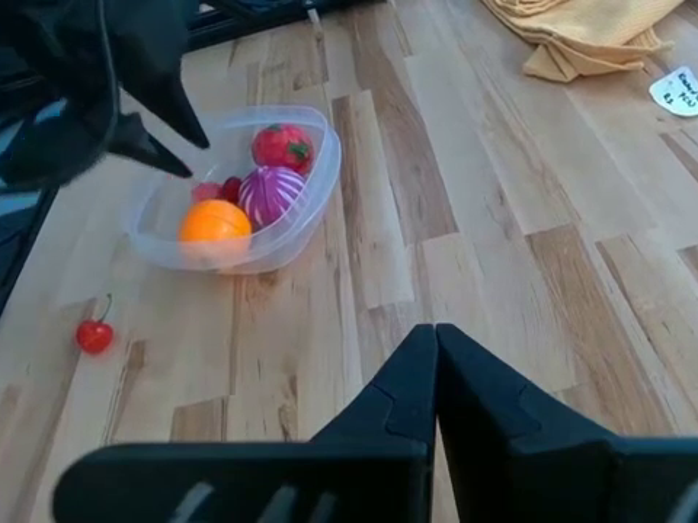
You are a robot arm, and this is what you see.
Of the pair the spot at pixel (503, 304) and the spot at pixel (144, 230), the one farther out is the spot at pixel (144, 230).
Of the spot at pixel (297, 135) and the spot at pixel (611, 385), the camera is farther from the spot at pixel (297, 135).
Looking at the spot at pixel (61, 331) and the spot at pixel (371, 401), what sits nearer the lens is the spot at pixel (371, 401).
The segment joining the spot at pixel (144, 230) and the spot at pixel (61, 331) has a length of 104 millimetres.
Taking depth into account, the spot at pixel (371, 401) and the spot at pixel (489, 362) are 26 millimetres apart.
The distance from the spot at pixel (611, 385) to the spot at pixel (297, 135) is 302 millimetres.
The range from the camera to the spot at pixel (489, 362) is 82 millimetres.
